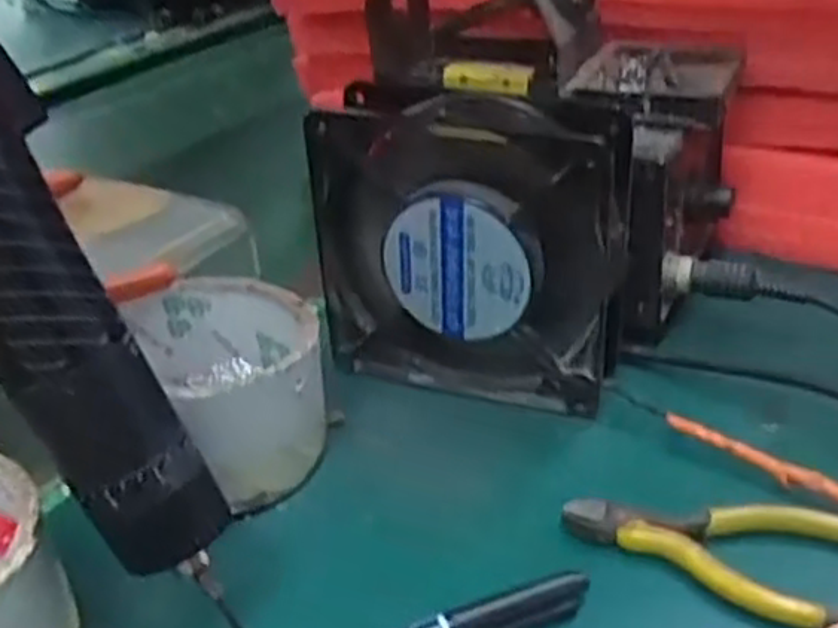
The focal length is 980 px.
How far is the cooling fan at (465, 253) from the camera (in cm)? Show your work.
Edges: (467, 93), (467, 395)
Actual span: about 12.4 cm
Apparent span = 395 - 93 = 302 px
Depth = focal length * actual span / apparent span = 980 * 12.4 / 302 = 40.2 cm
